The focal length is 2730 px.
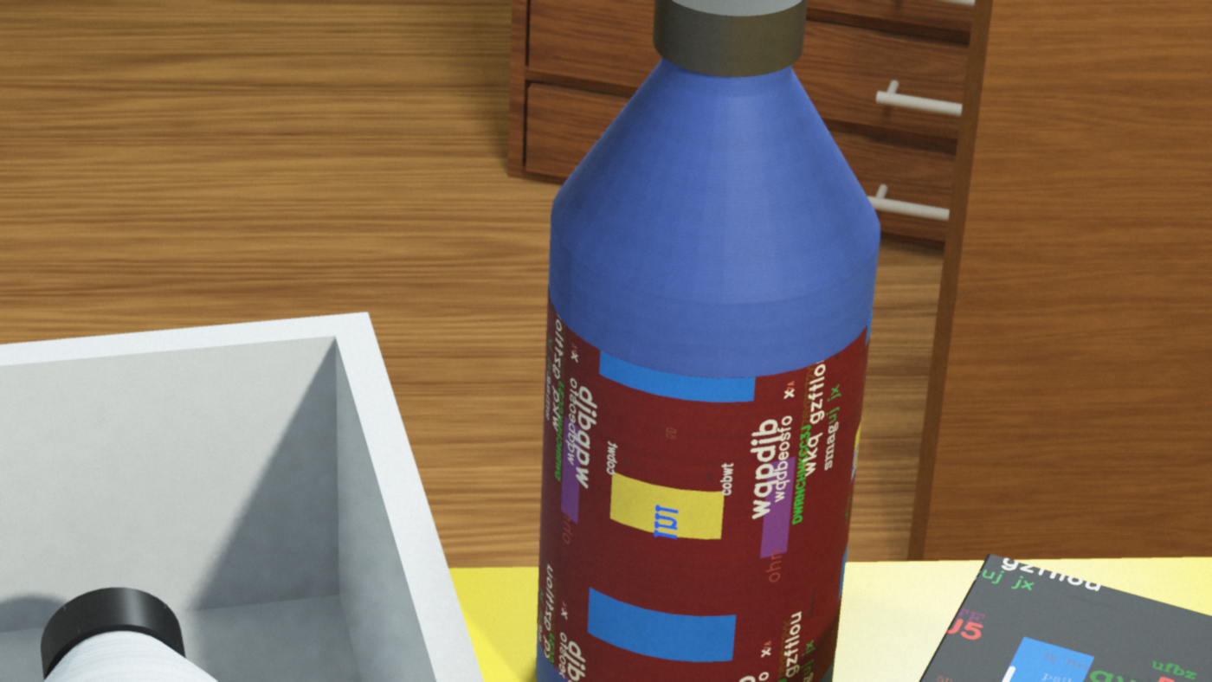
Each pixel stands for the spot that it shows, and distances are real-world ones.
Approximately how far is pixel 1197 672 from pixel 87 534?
249 mm

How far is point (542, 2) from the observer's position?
8.193 ft

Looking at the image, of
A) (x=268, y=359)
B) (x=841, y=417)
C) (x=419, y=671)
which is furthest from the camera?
(x=268, y=359)

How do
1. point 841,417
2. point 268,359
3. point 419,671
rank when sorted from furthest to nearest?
point 268,359 > point 841,417 > point 419,671

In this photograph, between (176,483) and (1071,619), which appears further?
(176,483)

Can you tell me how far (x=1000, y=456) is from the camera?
1.926 meters

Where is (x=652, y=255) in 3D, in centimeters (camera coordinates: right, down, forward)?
(0.9, -1.7, 53.7)

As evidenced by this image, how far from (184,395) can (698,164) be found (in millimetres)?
140

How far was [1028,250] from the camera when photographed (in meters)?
1.838

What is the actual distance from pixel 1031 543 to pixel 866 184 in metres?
0.609

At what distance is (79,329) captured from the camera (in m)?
2.351

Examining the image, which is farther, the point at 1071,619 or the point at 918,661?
the point at 918,661

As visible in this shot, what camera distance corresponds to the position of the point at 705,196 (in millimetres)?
535

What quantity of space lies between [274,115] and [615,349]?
7.192 feet

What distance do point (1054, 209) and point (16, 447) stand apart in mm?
1298

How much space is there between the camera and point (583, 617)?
0.588 metres

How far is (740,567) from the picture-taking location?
0.570 meters

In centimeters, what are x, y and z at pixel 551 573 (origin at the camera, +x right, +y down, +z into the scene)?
(-1.2, 5.1, 59.5)

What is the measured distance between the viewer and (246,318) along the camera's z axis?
2.378 m

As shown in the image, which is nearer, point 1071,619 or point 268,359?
point 1071,619

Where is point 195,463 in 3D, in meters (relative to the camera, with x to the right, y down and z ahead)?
(-0.093, 0.028, 0.615)

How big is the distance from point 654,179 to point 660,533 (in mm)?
77

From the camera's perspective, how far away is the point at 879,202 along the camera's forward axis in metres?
2.468
